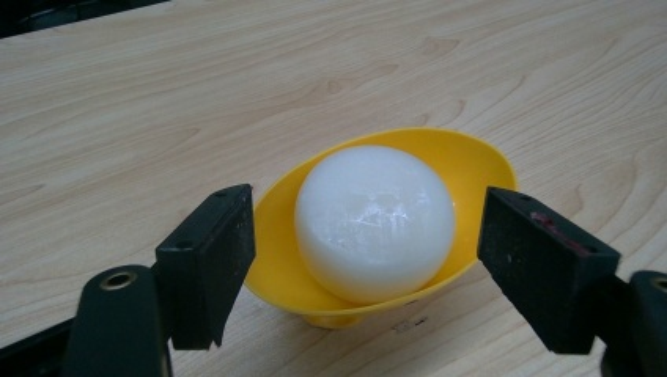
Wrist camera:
Operator: Depth comparison between the white ball @ x=375, y=222 and the small yellow bowl @ x=472, y=161: which is farther?
Robot: The small yellow bowl
Operator: From where the camera stands, is pixel x=400, y=40 or pixel x=501, y=124 closer?
Robot: Pixel x=501, y=124
Operator: Give the depth of pixel x=205, y=314 relative to the camera. Round it.
Robot: 7 cm
Operator: the depth at pixel x=450, y=170? Round it.
Robot: 17 cm
Operator: What's the depth to pixel x=65, y=49? Round it.
Robot: 28 cm
Operator: Let me know the depth of pixel x=258, y=325. Round it.
Robot: 17 cm
Operator: Say the depth of pixel x=335, y=352. Round it.
Robot: 16 cm
